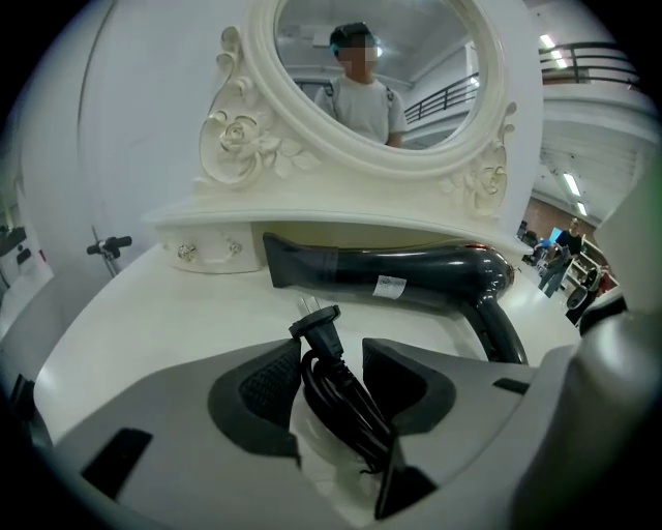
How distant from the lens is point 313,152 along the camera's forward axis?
0.721ft

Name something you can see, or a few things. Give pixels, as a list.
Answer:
- single bundled cord (338, 403)

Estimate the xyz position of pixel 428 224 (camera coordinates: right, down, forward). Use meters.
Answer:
(0.123, -0.050, 0.178)

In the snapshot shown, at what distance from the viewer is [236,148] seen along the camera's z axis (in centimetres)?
19.1

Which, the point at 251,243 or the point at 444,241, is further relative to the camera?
the point at 251,243

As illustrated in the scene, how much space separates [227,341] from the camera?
13.1 centimetres

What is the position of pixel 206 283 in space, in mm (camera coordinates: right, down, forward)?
(-171, 27, 178)

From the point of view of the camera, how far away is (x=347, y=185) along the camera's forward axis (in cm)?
25.2

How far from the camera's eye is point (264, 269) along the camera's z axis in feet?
0.687

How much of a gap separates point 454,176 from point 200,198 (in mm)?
496

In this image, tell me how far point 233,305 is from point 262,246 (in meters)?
0.082

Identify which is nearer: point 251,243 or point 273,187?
point 251,243

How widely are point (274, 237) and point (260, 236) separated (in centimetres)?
4.8

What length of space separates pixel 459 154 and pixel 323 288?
33.9 cm

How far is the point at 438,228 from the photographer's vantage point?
180 millimetres

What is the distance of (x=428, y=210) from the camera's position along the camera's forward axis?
0.276 m

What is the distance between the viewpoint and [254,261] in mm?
195

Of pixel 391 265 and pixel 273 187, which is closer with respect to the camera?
pixel 391 265
